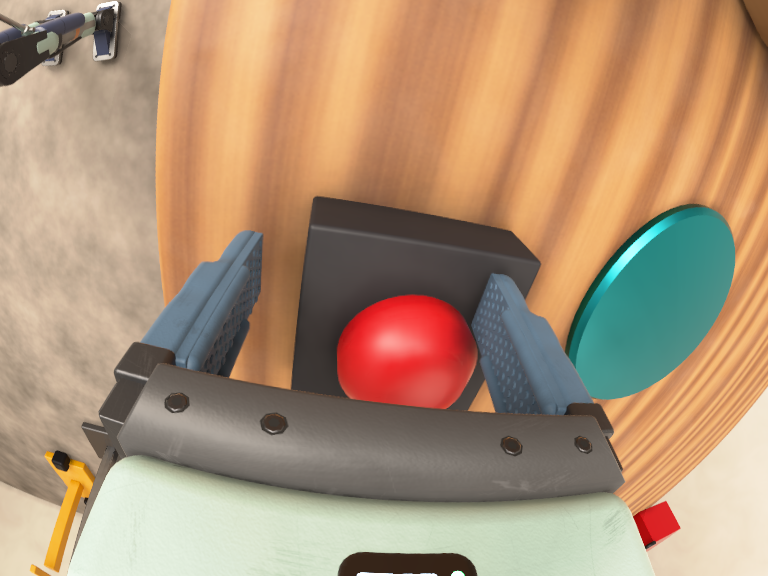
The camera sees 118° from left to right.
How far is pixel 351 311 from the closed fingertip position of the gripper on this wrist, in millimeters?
16

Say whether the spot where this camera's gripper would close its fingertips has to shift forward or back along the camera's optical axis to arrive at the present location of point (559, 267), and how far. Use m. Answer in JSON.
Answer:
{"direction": "forward", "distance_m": 0.045}

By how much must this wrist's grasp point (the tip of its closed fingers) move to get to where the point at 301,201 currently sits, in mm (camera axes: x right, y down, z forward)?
(-33, -36, 8)

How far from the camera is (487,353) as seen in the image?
14.0 centimetres

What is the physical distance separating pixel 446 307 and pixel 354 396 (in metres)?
0.054

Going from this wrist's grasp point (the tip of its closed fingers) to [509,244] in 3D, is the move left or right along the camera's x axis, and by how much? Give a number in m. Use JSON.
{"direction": "right", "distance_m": 0.061}

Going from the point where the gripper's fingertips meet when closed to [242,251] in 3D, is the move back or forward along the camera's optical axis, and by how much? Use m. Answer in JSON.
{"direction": "back", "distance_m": 0.029}

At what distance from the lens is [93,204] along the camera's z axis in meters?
0.863

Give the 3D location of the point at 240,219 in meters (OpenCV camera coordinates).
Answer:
(-0.066, -0.032, 0.162)

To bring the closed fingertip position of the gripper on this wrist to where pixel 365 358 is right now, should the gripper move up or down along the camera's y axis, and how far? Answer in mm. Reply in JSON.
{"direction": "down", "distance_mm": 30}

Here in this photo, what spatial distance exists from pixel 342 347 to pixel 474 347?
0.056m

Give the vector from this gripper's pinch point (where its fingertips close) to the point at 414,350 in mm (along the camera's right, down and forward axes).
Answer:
(15, 26, -16)

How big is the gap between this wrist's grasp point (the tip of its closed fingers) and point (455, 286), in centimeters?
3.4

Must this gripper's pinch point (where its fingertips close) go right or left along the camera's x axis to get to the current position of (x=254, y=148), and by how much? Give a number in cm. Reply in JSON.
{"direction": "left", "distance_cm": 5.1}

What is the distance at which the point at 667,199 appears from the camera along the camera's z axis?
0.182m

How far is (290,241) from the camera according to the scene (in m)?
0.171

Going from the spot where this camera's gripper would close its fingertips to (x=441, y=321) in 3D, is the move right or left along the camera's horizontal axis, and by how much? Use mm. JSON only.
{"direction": "right", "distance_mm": 26}

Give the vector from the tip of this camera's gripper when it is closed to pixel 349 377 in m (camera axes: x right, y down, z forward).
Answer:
(-0.010, 0.039, -0.004)

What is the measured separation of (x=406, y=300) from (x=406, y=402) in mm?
42

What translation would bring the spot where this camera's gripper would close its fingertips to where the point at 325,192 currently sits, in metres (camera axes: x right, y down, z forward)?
(-0.022, -0.040, 0.007)
